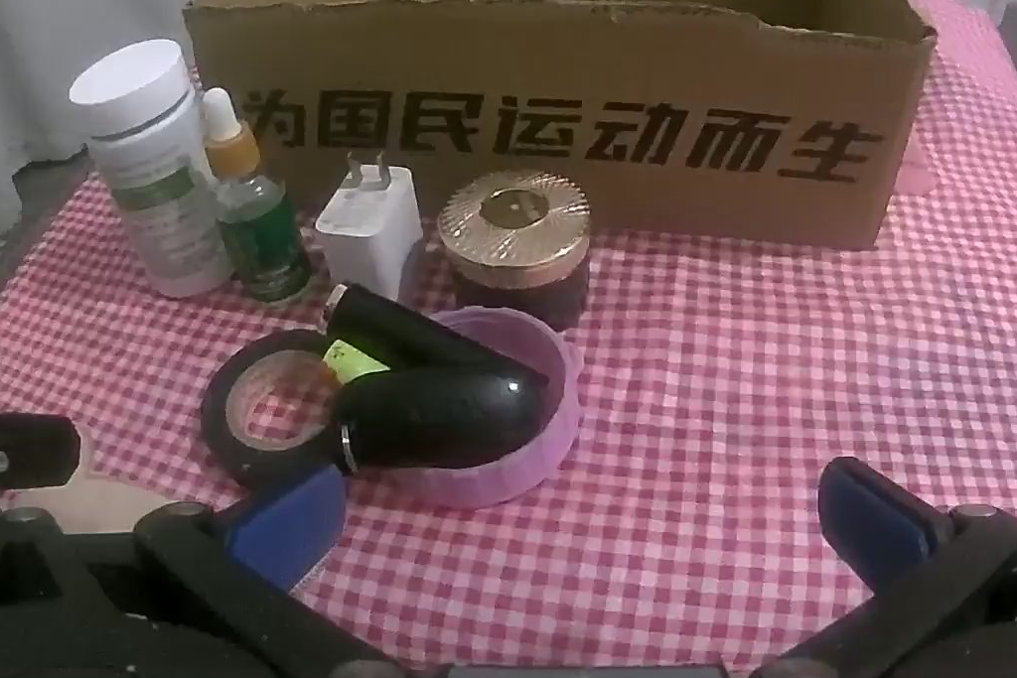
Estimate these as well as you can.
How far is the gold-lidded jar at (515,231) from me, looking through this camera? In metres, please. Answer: 0.270 m.
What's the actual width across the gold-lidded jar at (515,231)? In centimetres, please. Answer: 5.3 cm.
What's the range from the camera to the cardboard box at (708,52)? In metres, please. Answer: 0.262 m.
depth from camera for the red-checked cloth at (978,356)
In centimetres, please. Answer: 28.1 cm.
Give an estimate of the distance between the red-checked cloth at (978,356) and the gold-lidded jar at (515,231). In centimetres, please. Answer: 19.7 cm.
